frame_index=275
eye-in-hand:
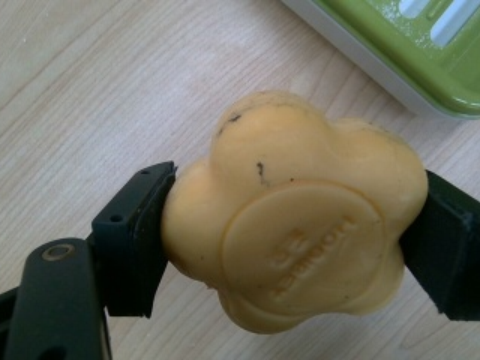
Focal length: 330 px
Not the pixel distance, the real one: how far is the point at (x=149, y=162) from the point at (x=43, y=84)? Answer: The segment joining the point at (x=149, y=162) and the point at (x=43, y=84) has a length of 5.7 centimeters.
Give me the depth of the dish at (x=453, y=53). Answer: The dish at (x=453, y=53) appears at a camera distance of 12.8 centimeters.
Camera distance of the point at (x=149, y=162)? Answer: The range from the camera to the point at (x=149, y=162) is 14.8 centimeters.
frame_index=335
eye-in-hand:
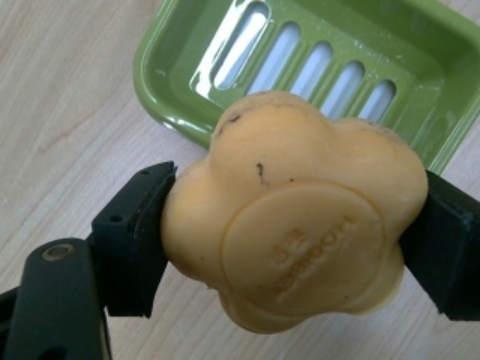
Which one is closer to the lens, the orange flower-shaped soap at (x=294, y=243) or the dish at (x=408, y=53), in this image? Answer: Out of the orange flower-shaped soap at (x=294, y=243) and the dish at (x=408, y=53), closest to the camera is the orange flower-shaped soap.
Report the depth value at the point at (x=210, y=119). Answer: Along the camera's viewing axis, the point at (x=210, y=119) is 14.2 centimeters out.
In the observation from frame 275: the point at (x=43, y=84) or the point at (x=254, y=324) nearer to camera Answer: Out of the point at (x=43, y=84) and the point at (x=254, y=324), closest to the camera is the point at (x=254, y=324).
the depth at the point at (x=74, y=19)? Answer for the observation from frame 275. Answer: The depth of the point at (x=74, y=19) is 14.0 centimeters.
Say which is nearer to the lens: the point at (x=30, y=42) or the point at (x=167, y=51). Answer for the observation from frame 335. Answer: Of the point at (x=30, y=42) and the point at (x=167, y=51), the one in front from the camera's view is the point at (x=167, y=51).
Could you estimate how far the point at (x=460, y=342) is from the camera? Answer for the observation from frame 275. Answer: Seen from the camera, the point at (x=460, y=342) lies at a depth of 15.8 centimeters.
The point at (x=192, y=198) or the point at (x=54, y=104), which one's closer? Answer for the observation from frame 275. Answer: In the comparison between the point at (x=54, y=104) and the point at (x=192, y=198), the closer to the camera is the point at (x=192, y=198).
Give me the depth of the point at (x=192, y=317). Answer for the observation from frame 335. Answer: The photo places the point at (x=192, y=317) at a depth of 17.3 centimeters.
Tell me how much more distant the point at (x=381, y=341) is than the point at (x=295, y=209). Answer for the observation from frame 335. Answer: Depth-wise, the point at (x=381, y=341) exceeds the point at (x=295, y=209) by 10.6 centimeters.
